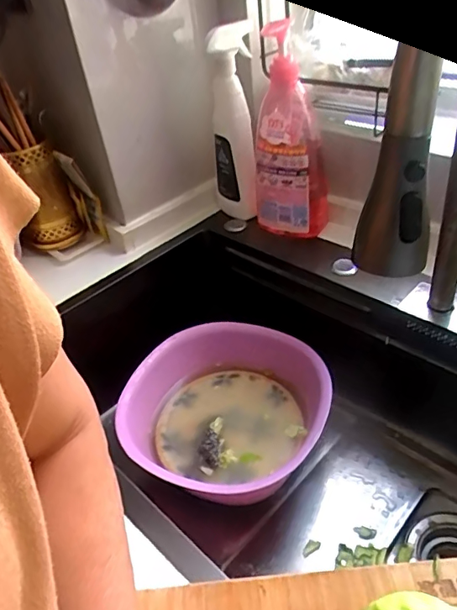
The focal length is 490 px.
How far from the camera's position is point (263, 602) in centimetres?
33.4

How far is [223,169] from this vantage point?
70.2cm

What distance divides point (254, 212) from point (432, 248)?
0.244 meters

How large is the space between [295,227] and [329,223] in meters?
0.058

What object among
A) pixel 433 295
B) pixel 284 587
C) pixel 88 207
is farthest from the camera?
pixel 88 207

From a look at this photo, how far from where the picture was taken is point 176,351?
0.701 metres

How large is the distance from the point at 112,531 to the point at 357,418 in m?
0.451

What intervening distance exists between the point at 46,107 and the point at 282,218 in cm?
35.7

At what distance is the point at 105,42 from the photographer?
2.727 ft

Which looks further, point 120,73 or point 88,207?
point 120,73

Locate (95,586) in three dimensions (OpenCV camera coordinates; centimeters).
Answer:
(-7.6, 16.1, 27.9)

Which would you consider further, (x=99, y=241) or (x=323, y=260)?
(x=99, y=241)

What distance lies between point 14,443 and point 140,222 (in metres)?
0.699

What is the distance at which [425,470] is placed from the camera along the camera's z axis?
2.029 feet

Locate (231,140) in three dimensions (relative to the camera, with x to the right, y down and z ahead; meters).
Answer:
(0.004, -0.225, 0.667)

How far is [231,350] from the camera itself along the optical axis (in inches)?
27.47

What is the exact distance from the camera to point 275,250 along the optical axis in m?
0.705

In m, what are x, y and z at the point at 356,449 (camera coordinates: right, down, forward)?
(0.171, 0.193, 0.652)

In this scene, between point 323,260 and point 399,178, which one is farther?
point 323,260

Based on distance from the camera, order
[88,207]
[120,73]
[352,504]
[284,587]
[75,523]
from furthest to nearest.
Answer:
1. [120,73]
2. [88,207]
3. [352,504]
4. [284,587]
5. [75,523]

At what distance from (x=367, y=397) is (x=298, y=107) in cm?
39.0

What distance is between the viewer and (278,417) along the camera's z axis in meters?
0.659

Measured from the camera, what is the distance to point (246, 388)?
2.236ft
